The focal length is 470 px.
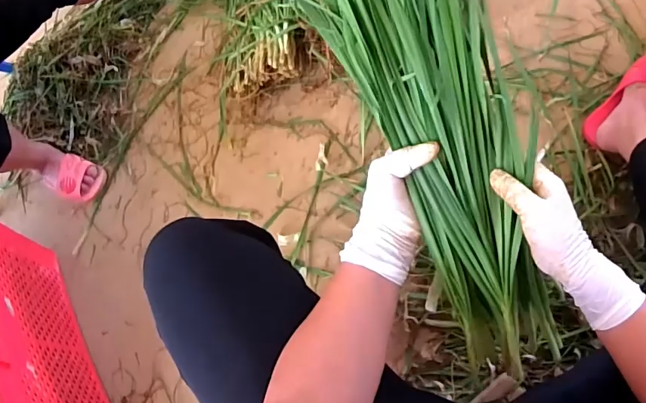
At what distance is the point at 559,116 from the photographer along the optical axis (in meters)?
0.724

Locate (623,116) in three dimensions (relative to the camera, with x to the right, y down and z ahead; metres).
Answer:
(0.476, -0.128, 0.621)

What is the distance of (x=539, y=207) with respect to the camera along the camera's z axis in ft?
1.212

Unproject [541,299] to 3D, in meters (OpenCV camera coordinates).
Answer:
(0.222, 0.110, 0.443)

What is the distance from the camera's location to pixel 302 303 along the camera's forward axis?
42.5 centimetres

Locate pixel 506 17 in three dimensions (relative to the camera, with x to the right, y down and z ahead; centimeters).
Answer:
(35.6, -36.5, 81.7)

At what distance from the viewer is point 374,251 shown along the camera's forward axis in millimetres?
420

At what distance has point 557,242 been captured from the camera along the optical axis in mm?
358

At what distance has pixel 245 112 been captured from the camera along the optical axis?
2.981ft

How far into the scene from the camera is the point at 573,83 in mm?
737

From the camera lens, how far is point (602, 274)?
1.110 ft

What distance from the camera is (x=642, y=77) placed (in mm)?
632

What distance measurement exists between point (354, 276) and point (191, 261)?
0.153m
